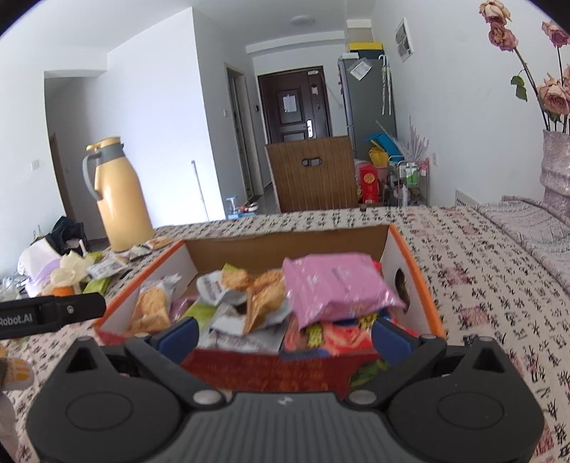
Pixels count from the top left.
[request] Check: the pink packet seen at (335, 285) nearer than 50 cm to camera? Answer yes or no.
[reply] yes
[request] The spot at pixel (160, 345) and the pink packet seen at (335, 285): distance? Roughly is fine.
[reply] 14 cm
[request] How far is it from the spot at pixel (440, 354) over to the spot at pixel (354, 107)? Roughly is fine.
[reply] 311 cm
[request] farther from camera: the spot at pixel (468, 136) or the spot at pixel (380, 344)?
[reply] the spot at pixel (468, 136)
